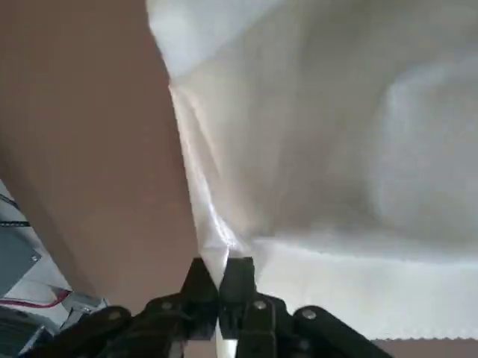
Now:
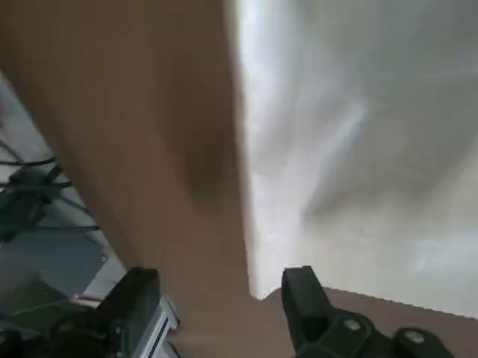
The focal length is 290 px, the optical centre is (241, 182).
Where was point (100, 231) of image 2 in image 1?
[31, 228]
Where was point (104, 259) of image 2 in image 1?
[34, 259]
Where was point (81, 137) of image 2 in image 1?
[5, 120]
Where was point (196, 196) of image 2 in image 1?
[132, 194]
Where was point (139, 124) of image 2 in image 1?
[69, 111]
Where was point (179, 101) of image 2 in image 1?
[112, 88]
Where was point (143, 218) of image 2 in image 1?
[78, 216]
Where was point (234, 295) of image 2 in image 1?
hidden
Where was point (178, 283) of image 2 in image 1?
[118, 288]
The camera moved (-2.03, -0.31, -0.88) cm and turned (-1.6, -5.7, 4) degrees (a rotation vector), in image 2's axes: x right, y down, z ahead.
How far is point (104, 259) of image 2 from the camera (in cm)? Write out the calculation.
Same point in image 1: (34, 259)
Lens distortion: small
With the camera's turn undone = (34, 259) rotated by (1.6, 5.7, -4) degrees = (81, 258)
Disparity in x = 81 - 104 = -23 px
Pixels from centre = 81 - 241 = -160 px
Depth = (focal length × move right - pixels from centre × move ahead) / disparity = (290 × (-2.03) - (-160) × (-0.88)) / (-23) = (-588.7 - 140.8) / (-23) = -729.5 / (-23) = 31.7 cm
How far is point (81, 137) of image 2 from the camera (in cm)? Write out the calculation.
Same point in image 1: (5, 120)
Lens distortion: small
With the camera's turn undone = (5, 120) rotated by (1.6, 5.7, -4) degrees = (45, 131)
Disparity in x = 45 - 81 = -36 px
Pixels from centre = 45 - 241 = -196 px
Depth = (focal length × move right - pixels from centre × move ahead) / disparity = (290 × (-2.03) - (-196) × (-0.88)) / (-36) = (-588.7 - 172.48) / (-36) = -761.18 / (-36) = 21.1 cm
